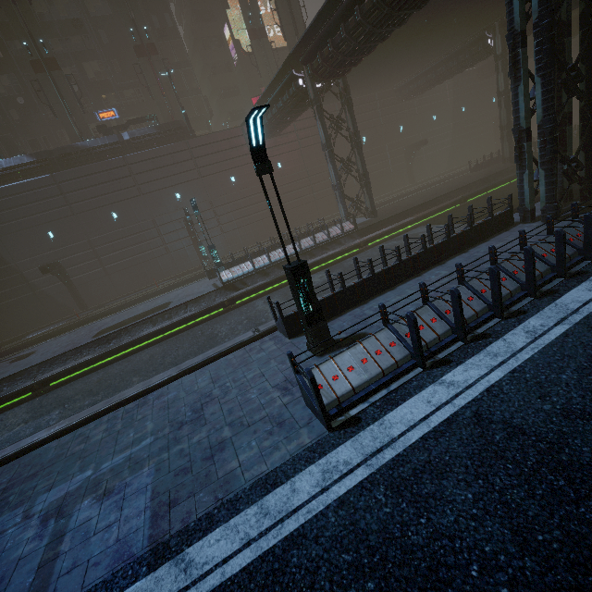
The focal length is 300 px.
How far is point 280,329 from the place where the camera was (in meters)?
9.66

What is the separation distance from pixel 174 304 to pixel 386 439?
1652 cm

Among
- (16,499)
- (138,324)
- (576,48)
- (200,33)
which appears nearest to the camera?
(16,499)

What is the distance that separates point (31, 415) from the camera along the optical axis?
12.6 metres

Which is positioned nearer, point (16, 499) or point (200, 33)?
point (16, 499)

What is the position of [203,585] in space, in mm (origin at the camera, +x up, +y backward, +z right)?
(-3624, -3699, -1162)

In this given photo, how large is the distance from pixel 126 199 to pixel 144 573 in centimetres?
3107

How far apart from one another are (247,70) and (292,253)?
33.9 m

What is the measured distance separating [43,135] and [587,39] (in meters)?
46.2

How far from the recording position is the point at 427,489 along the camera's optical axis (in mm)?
3910

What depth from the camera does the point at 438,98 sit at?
1593 inches

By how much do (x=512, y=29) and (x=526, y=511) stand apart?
1404 centimetres

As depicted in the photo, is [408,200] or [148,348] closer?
[148,348]

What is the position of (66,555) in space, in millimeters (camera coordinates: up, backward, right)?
(-4116, -4695, -3646)

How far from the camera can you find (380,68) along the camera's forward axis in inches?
1110

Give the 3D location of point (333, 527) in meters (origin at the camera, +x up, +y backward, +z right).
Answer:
(-3.01, -3.85, 0.49)

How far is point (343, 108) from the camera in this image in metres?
21.6

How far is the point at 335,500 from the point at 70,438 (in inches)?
297

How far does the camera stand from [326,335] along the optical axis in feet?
25.4

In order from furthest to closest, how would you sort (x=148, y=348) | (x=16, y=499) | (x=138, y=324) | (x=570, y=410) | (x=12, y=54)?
1. (x=12, y=54)
2. (x=138, y=324)
3. (x=148, y=348)
4. (x=16, y=499)
5. (x=570, y=410)

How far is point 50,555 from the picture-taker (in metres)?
4.79

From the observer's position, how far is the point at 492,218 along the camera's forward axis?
38.7 feet

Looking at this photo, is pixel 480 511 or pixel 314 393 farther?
pixel 314 393
